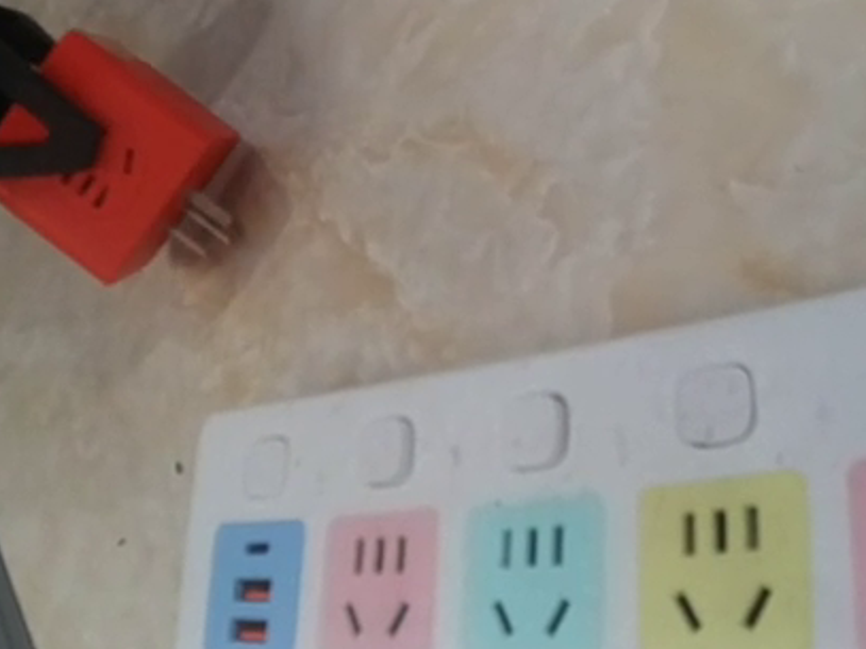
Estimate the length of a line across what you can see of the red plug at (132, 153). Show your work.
Physical size ~ 6.3 cm
Endpoints: (61, 247), (180, 91)
Size in pixels = sqrt((180 - 61)**2 + (247 - 91)**2) = 196 px
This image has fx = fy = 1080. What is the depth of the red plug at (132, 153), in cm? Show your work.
Distance = focal length * physical size / size in pixels = 1080 * 6.3 / 196 = 34.7 cm
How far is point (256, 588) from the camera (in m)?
0.251
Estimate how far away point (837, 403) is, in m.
0.185
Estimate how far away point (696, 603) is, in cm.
18.5
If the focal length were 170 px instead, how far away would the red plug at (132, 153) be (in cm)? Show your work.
Distance = focal length * physical size / size in pixels = 170 * 6.3 / 196 = 5.5 cm
